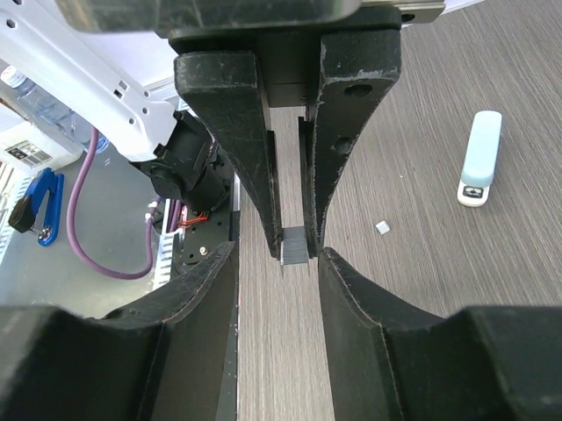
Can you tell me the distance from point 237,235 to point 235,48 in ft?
1.241

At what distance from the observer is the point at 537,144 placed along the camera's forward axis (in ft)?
1.238

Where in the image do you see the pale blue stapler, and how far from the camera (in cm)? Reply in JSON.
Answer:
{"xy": [480, 159], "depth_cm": 33.7}

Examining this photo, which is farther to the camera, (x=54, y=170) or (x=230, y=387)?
(x=54, y=170)

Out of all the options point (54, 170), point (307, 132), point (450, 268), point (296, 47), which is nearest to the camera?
point (296, 47)

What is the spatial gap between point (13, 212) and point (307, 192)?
0.614 metres

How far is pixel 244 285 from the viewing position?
1.384ft

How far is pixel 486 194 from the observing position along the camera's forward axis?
1.192 feet

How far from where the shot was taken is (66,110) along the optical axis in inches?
23.06

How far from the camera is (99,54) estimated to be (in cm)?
30.5

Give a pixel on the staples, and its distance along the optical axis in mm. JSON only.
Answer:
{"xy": [294, 248], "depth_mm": 165}

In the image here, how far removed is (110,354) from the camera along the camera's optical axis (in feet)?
0.154

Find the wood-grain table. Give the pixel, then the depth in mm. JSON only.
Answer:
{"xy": [421, 70], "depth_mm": 480}

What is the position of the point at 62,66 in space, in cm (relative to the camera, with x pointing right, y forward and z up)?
(-18.0, 28.0, 11.8)

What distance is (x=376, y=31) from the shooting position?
0.086m

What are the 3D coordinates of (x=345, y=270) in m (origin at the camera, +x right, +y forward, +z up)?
(0.020, 0.109, -0.019)

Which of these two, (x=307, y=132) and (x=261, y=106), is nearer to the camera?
(x=261, y=106)

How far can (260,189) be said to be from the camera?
14.2cm

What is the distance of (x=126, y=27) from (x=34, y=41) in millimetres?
265

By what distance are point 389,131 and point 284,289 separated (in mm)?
246

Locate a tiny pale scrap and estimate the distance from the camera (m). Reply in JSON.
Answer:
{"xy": [383, 227], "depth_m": 0.394}
